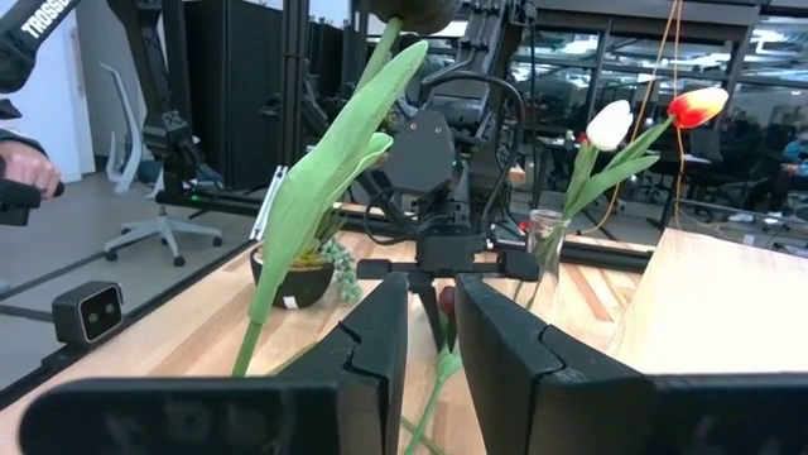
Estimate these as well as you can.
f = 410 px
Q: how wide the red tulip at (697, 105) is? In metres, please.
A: 0.03 metres
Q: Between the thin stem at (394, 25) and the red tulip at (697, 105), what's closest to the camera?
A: Should be the thin stem.
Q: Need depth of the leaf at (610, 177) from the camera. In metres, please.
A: The leaf at (610, 177) sits about 0.41 metres away.
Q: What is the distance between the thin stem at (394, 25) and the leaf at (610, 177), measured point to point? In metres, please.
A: They're about 0.34 metres apart.
